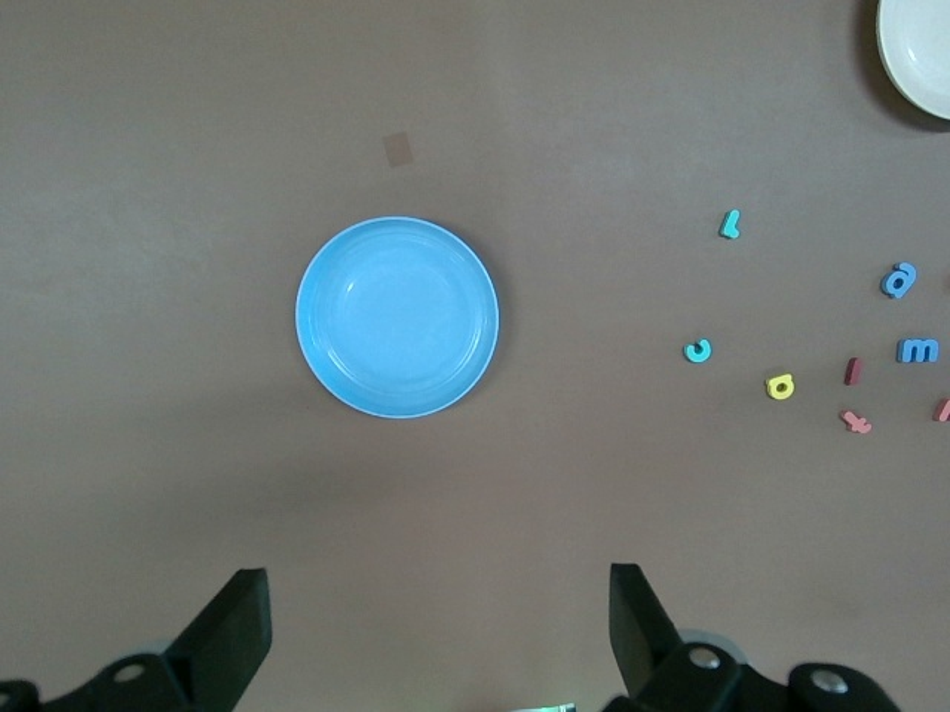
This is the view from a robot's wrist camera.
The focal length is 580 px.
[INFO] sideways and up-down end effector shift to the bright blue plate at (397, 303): left: 7.3 cm, up: 8.5 cm
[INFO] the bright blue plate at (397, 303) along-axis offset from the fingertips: 41.9 cm
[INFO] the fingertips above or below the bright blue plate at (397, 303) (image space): below
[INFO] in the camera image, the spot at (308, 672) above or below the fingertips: below
